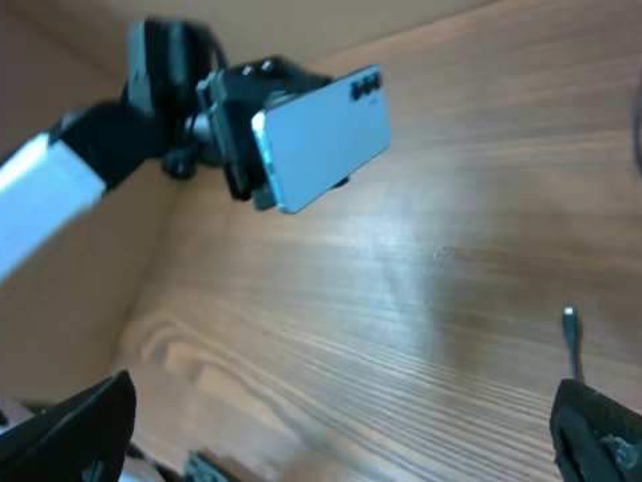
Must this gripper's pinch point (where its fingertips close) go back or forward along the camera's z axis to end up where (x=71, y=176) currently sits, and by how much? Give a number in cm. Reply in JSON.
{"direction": "forward", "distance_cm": 24.6}

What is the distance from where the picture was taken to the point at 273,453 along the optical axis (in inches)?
22.92

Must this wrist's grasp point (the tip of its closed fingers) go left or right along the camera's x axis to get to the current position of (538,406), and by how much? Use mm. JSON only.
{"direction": "right", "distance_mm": 199}

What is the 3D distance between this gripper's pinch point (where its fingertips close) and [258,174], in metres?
0.29

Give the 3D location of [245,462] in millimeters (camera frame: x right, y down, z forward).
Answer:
(-104, 309, 609)

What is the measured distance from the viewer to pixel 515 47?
1.821ft

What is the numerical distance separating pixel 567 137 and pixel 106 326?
0.93 meters

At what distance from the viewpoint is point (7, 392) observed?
0.84m

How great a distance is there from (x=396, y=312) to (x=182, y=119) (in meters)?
0.32

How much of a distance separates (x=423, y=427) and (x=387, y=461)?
5.7 cm

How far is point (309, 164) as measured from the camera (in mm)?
304

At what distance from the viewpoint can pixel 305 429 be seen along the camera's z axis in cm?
56.1

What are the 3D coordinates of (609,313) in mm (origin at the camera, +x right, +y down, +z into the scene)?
(265, 67, 382)

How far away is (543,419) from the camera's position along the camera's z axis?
1.273 ft

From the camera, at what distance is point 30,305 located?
856 millimetres

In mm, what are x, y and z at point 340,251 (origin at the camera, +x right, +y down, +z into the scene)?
(29, 14, 631)

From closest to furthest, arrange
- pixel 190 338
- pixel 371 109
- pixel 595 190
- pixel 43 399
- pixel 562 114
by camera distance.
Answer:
pixel 371 109
pixel 595 190
pixel 562 114
pixel 190 338
pixel 43 399

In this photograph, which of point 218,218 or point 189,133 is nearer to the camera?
point 189,133

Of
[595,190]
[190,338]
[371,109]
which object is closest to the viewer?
[371,109]

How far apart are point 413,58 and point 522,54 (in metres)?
0.18

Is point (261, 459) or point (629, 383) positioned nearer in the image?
point (629, 383)

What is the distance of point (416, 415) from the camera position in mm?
469

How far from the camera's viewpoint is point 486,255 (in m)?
0.48

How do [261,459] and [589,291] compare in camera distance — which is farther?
[261,459]

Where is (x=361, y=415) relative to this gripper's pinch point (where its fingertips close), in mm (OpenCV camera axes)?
(45, 173, 420)

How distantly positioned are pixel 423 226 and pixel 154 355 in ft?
1.97

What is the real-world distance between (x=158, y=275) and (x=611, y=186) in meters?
0.85
